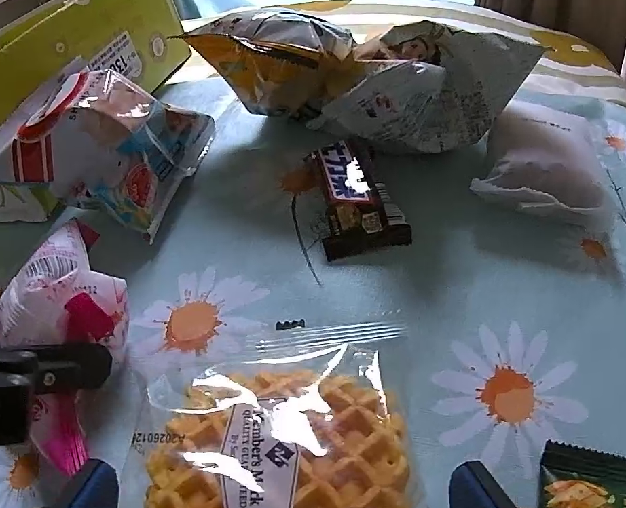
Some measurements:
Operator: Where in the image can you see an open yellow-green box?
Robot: <62, 56>
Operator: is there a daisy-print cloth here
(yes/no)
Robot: yes
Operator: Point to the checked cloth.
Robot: no checked cloth in this image
